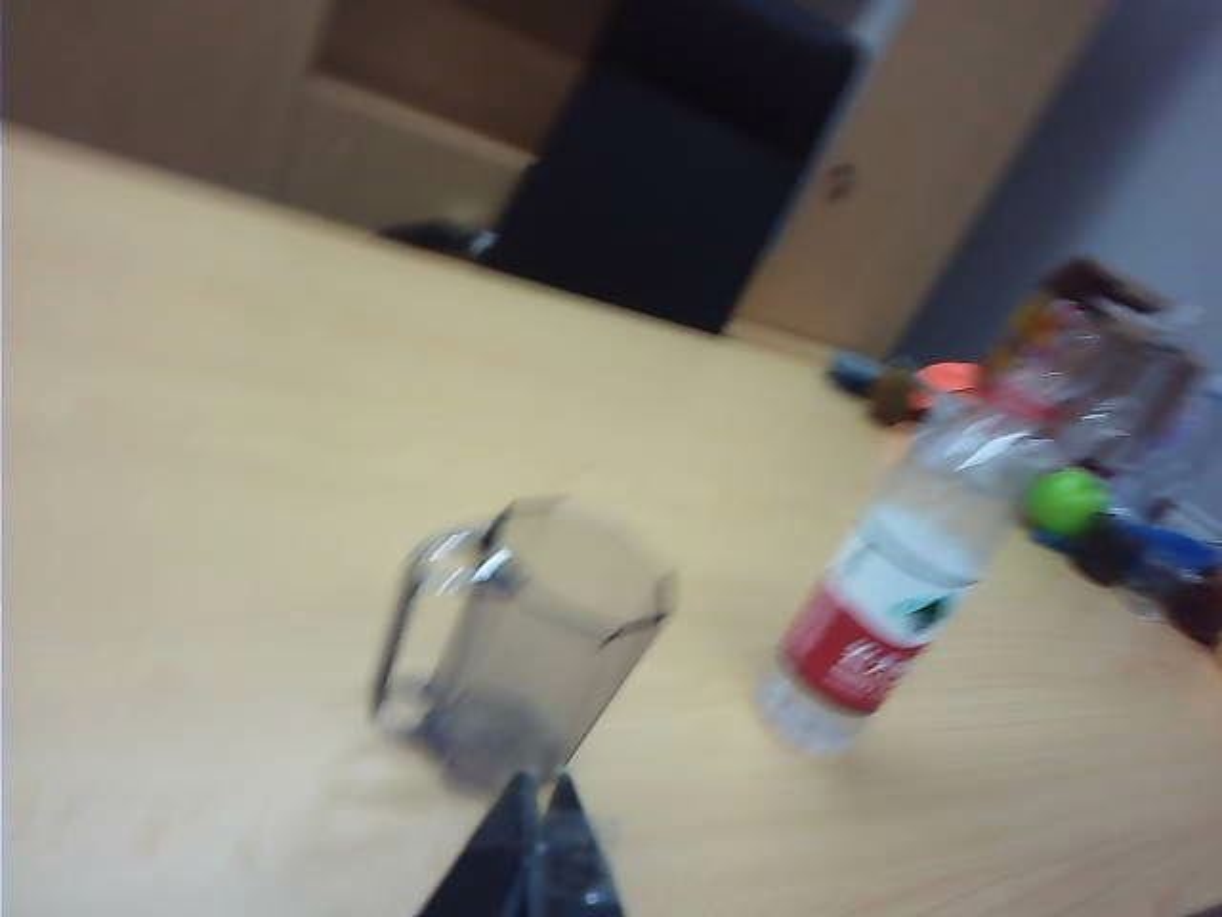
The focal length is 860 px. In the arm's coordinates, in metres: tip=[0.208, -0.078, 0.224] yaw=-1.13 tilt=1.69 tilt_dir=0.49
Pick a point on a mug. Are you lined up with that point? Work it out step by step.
Mug: pixel (526, 640)
Going straight down, the gripper lands: below the picture
Error right in the picture: about 0.011 m
Error up in the picture: about 0.202 m
Picture right, in the arm's axes = (cos(yaw), sin(yaw)) = (cos(-1.13), sin(-1.13)) = (0.427, -0.904)
Picture up, in the arm's axes = (-sin(yaw), cos(yaw)) = (0.904, 0.427)
Move = error right * picture right + error up * picture up = 0.011 * (0.427, -0.904) + 0.202 * (0.904, 0.427) = (0.187, 0.076) m
Goal = tip + move = (0.208, -0.078) + (0.187, 0.076) = (0.395, -0.002) m
Distance to move = sqrt(0.187^2 + 0.076^2) = 0.202 m
Lined up (within 0.02 m)? 0.202 >= 0.02, so no
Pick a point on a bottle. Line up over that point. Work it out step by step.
Bottle: pixel (927, 575)
Going straight down, the gripper lands: below the picture
Error right in the picture: about 0.193 m
Error up in the picture: about 0.303 m
Picture right, in the arm's axes = (cos(yaw), sin(yaw)) = (cos(-1.13), sin(-1.13)) = (0.427, -0.904)
Picture up, in the arm's axes = (-sin(yaw), cos(yaw)) = (0.904, 0.427)
Move = error right * picture right + error up * picture up = 0.193 * (0.427, -0.904) + 0.303 * (0.904, 0.427) = (0.356, -0.045) m
Goal = tip + move = (0.208, -0.078) + (0.356, -0.045) = (0.564, -0.123) m
Distance to move = sqrt(0.356^2 + (-0.045)^2) = 0.359 m
Lined up to begin with (within 0.02 m)? 0.359 >= 0.02, so no
